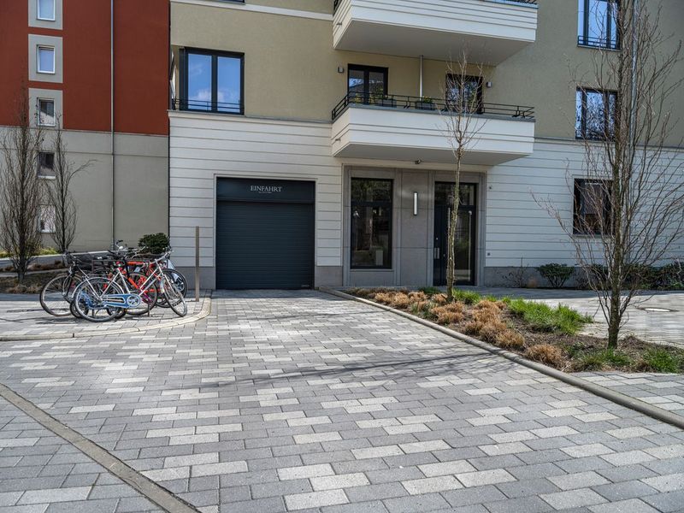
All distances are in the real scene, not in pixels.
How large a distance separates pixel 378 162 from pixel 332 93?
99.7 inches

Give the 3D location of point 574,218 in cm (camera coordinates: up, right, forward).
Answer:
(131, 800, 1842)

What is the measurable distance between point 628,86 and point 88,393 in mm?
7054

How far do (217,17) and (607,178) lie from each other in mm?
12594

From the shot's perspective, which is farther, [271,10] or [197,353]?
[271,10]

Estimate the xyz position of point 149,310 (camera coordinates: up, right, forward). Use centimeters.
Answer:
(-97, -344, 958)

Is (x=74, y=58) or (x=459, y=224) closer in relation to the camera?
(x=459, y=224)

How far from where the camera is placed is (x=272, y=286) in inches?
650

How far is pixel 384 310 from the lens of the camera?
11078 millimetres

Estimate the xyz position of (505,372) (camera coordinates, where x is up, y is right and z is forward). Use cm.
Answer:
(-131, 185, 607)

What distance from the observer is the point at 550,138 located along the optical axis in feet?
59.5

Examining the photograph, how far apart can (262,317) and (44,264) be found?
10371 millimetres

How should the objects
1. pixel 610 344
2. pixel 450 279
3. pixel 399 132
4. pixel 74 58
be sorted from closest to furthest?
pixel 610 344 → pixel 450 279 → pixel 399 132 → pixel 74 58

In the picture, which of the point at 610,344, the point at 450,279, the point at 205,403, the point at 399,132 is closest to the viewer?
the point at 205,403

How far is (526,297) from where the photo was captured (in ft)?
46.4

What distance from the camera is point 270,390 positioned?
5.26 metres

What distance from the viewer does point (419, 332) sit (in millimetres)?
8609

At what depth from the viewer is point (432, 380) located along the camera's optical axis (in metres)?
5.71

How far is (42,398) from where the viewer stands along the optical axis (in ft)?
16.2

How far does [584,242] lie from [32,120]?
24045mm

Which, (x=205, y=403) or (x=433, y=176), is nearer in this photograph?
(x=205, y=403)

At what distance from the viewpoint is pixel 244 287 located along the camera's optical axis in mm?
16281

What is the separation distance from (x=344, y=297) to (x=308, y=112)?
611 cm
